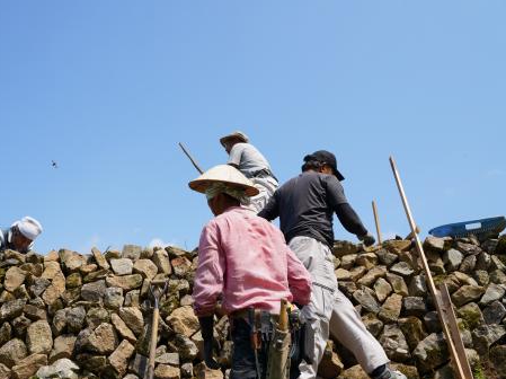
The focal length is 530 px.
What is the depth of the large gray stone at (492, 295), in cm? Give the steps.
Opposite edges: (497, 284), (485, 305)
True size ≈ 25.5 cm
Size in pixels = √((497 - 485)² + (305 - 284)²) = 24 px
Depth = focal length · true size / size in pixels = 530 · 25.5 / 24 = 563.1 cm
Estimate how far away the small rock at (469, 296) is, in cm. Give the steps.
Opposite edges: (451, 299), (484, 288)
True size ≈ 35.9 cm
Size in pixels = √((484 - 451)² + (299 - 288)²) = 35 px
Depth = focal length · true size / size in pixels = 530 · 35.9 / 35 = 543.6 cm
